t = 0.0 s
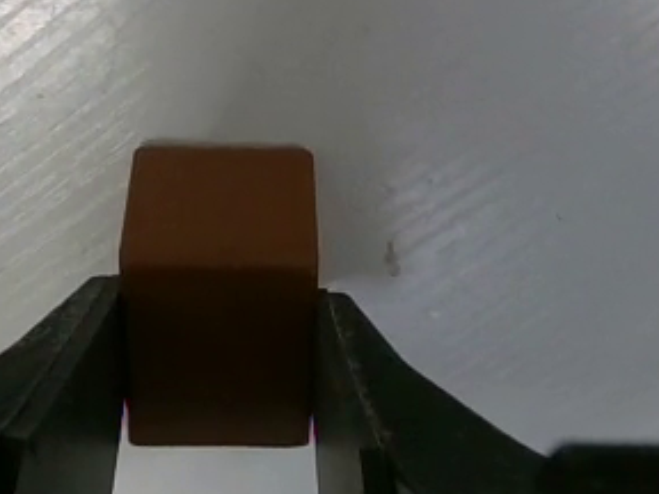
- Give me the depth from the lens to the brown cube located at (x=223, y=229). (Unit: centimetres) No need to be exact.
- 14 cm
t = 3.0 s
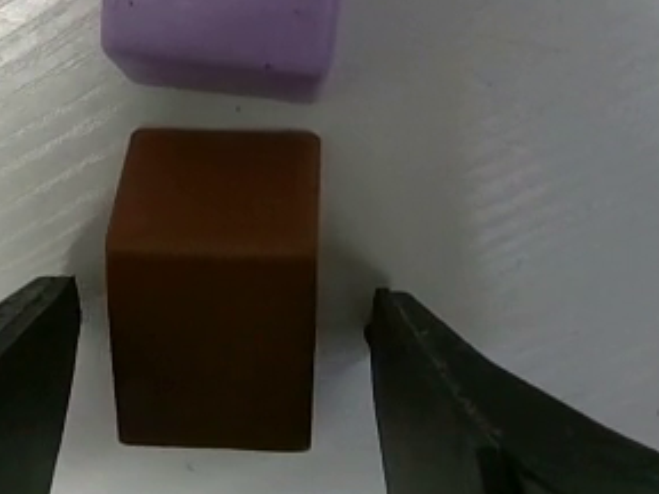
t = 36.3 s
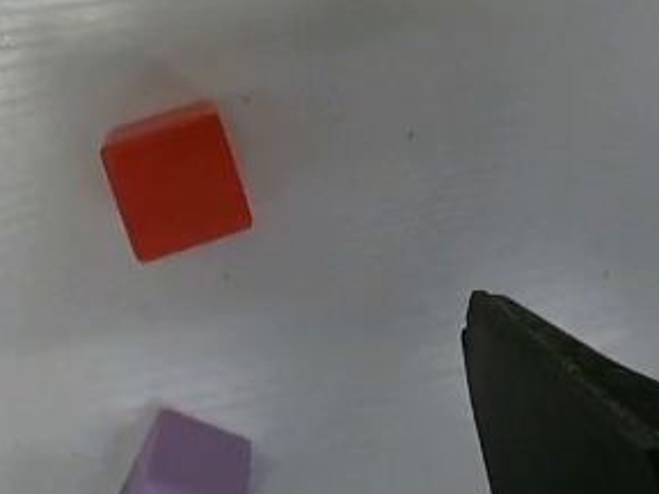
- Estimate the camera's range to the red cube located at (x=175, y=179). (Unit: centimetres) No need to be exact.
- 21 cm
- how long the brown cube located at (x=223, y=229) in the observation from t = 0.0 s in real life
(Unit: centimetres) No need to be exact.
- 5 cm
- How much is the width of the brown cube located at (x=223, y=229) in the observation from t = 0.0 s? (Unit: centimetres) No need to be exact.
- 3 cm
